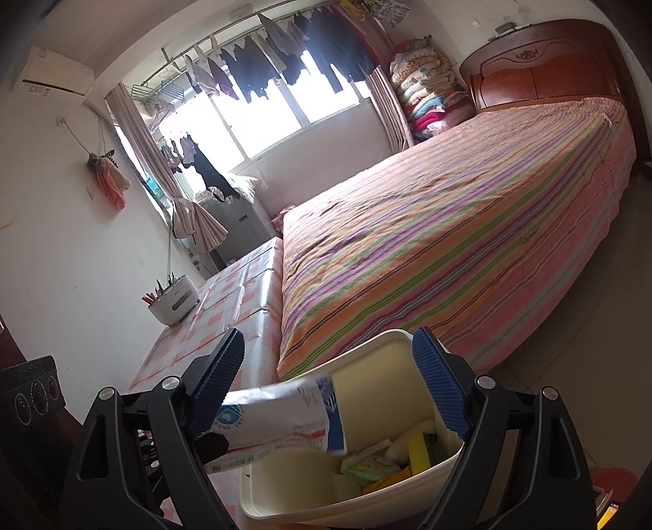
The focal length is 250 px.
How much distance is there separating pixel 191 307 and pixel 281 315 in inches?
20.44

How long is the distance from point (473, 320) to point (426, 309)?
111 millimetres

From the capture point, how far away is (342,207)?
870mm

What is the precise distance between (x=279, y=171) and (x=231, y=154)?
0.597m

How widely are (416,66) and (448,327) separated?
8.257ft

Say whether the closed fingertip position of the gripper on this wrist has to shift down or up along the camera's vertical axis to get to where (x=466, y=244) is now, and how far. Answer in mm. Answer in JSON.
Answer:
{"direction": "up", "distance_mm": 75}

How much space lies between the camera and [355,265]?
0.447 meters

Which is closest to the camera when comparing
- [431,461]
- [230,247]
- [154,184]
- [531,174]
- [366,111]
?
[431,461]

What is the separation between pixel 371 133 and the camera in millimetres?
2603

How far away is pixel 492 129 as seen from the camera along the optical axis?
94.5cm

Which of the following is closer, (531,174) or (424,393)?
(424,393)

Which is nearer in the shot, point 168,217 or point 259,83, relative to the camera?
point 168,217

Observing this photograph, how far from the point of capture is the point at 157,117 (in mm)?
1539

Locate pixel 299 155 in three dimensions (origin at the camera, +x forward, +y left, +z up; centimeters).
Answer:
(259.1, 31.5, 125.1)

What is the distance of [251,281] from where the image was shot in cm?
72.2

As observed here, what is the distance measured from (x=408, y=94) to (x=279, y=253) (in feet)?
7.762

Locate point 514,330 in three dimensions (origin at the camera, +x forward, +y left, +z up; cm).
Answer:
(41.7, -40.0, -13.5)

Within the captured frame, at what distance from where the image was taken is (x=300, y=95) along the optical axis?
93.56 inches

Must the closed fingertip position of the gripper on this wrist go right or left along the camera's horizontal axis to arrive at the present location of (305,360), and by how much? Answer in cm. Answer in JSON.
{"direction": "left", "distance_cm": 3.6}

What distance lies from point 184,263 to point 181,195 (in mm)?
543

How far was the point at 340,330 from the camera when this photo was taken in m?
0.364

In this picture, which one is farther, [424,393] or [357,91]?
[357,91]

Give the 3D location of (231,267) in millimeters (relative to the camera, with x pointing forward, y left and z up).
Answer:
(1093, 442, 1)

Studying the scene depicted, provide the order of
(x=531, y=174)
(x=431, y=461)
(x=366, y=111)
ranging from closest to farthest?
(x=431, y=461) < (x=531, y=174) < (x=366, y=111)

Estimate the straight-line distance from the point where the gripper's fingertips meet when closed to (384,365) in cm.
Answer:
16.1

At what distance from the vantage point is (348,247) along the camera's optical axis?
52.9 centimetres

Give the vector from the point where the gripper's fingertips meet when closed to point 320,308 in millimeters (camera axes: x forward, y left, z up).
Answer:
(262, 13, -28)
